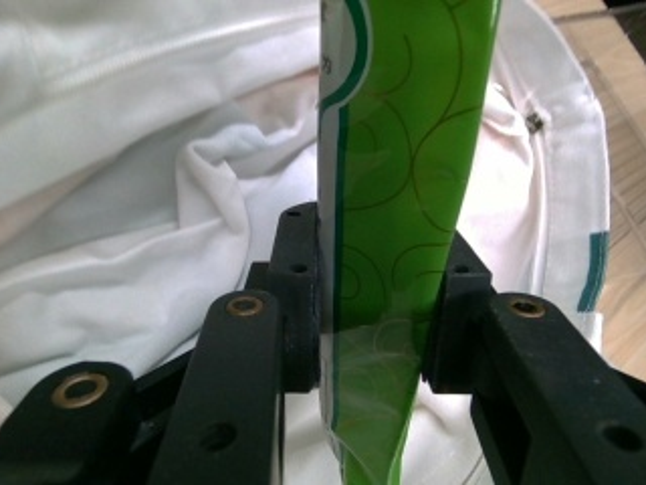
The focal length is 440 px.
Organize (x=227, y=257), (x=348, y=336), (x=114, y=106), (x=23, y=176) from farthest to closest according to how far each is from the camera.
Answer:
(x=227, y=257) > (x=114, y=106) > (x=23, y=176) > (x=348, y=336)

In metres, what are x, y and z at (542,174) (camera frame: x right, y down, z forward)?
(0.111, -0.034, 0.219)

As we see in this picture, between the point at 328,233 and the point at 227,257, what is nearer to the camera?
the point at 328,233

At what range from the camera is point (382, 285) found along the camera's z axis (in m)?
0.079

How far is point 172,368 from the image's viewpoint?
7.4 centimetres

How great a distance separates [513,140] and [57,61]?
0.197m

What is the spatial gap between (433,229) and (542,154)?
0.181 m

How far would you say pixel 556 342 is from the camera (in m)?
0.067

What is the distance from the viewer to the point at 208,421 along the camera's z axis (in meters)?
0.053

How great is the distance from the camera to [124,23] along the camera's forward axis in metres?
0.140

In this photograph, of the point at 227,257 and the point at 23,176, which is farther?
the point at 227,257

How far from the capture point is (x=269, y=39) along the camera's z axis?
0.186 meters

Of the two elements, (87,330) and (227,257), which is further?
(227,257)

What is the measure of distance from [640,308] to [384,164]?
35.8cm

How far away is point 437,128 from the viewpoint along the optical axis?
0.210 ft

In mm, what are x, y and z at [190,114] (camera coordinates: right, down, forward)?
(-53, -52, 177)

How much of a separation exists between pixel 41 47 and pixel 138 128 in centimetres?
4.3

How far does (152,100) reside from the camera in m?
0.161

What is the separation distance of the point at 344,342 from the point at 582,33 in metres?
0.508

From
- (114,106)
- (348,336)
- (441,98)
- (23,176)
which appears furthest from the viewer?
(114,106)

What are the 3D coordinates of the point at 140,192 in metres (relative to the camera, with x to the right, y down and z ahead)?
(-0.079, -0.022, 0.192)

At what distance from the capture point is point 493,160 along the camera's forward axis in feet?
0.725

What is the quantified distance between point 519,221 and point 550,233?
0.061 feet
